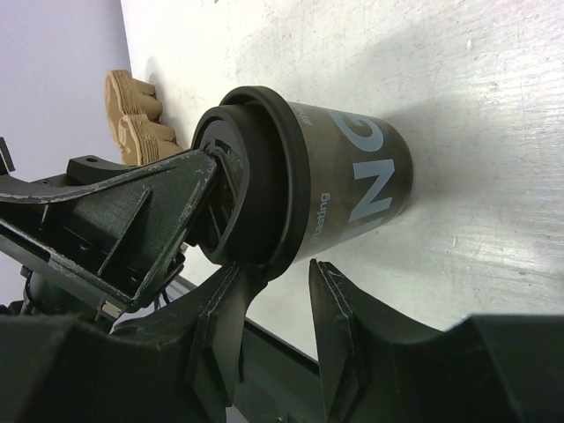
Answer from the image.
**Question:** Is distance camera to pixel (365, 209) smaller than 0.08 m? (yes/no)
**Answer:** no

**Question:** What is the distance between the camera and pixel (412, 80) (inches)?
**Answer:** 7.3 in

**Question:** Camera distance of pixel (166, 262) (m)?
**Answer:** 0.170 m

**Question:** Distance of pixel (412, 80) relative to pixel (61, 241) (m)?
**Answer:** 0.200 m

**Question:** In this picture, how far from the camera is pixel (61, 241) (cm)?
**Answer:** 17.1 cm

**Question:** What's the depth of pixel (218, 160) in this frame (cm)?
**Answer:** 16.1 cm

